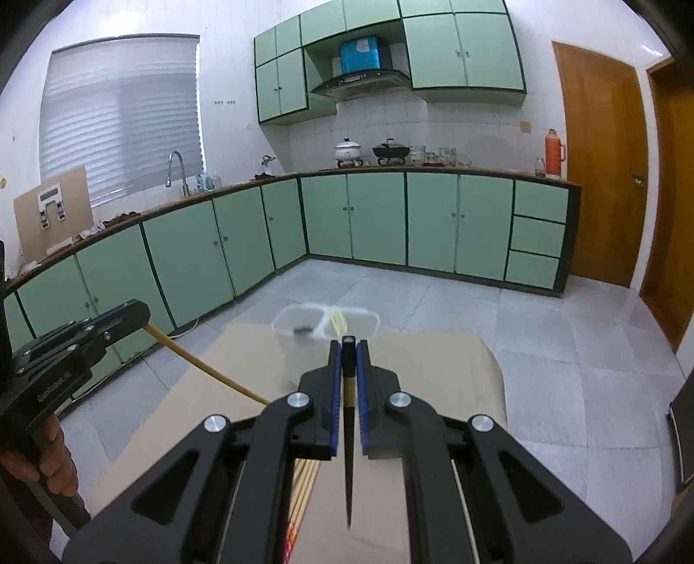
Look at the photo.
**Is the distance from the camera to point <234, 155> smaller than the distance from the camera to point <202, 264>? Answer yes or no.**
No.

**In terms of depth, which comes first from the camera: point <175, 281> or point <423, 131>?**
Looking at point <175, 281> and point <423, 131>, what sits nearer the lens is point <175, 281>.

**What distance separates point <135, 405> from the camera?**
In camera coordinates, point <135, 405> has a depth of 0.89 meters.

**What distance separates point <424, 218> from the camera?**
Point <424, 218> is at a depth of 1.75 meters.

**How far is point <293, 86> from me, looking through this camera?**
The camera sees point <293, 86> at a depth of 1.84 meters.

